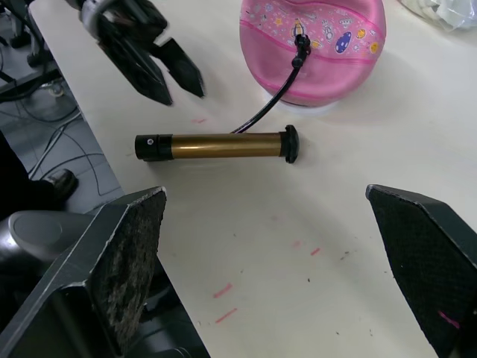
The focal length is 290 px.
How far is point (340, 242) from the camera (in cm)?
29.8
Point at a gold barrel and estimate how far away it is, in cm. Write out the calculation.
Location: (246, 145)
Edge pixels: (171, 147), (280, 144)
Size in pixels = √((280 - 171)² + (147 - 144)²) = 109 px
True size ≈ 12.7 cm
Distance from the camera = focal length × true size / size in pixels = 290 × 12.7 / 109 = 33.8 cm
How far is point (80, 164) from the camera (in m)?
1.19
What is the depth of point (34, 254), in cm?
36.1
